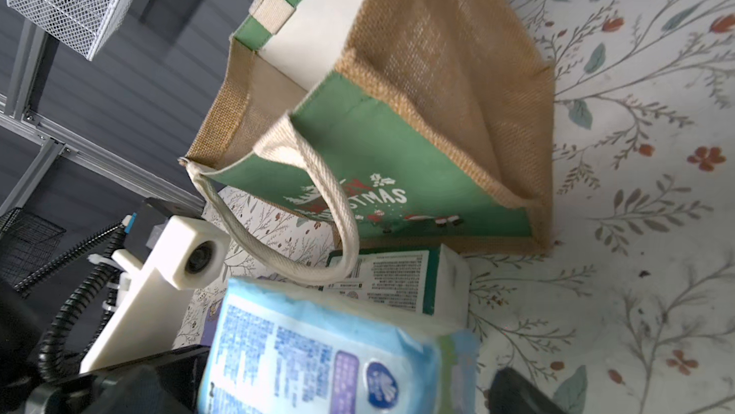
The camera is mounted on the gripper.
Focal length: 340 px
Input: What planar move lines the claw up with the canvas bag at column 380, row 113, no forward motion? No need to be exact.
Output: The in-plane displacement between the gripper axis and the canvas bag amounts to 3 cm right and 4 cm up.
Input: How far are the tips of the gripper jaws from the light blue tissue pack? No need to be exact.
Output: The light blue tissue pack sits 2 cm from the gripper's fingertips.
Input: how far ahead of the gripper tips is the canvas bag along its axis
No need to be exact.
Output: Along the gripper's pointing direction, the canvas bag lies ahead of the fingertips by 12 cm.
